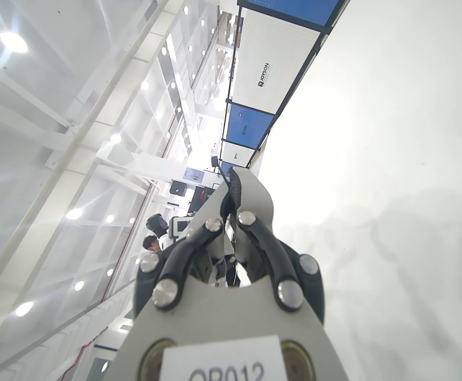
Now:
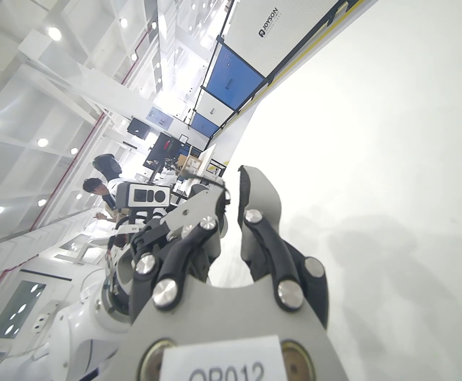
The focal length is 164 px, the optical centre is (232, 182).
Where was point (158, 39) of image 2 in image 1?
[183, 117]
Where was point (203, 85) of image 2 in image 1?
[223, 138]
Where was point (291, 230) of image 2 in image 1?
[311, 226]
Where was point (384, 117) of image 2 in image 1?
[355, 104]
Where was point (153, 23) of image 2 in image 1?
[179, 108]
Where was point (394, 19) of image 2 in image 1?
[343, 36]
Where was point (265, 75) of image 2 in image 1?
[274, 113]
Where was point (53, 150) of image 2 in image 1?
[117, 224]
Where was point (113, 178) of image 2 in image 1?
[162, 234]
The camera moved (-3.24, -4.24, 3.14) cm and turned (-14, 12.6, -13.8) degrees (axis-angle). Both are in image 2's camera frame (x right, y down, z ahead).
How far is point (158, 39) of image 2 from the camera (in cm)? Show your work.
Match in image 1: (183, 117)
Lens distortion: small
Corrected for the turn = (183, 117) rotated by (14, -12.6, 13.8) degrees = (156, 37)
Disparity in x = 156 - 158 = -2 px, too small to triangulate
Depth ≈ 478.7 cm
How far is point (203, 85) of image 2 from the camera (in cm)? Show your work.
Match in image 1: (223, 138)
Lens distortion: small
Corrected for the turn = (223, 138) rotated by (14, -12.6, 13.8) degrees = (201, 83)
Disparity in x = 201 - 203 = -2 px, too small to triangulate
Depth ≈ 351.4 cm
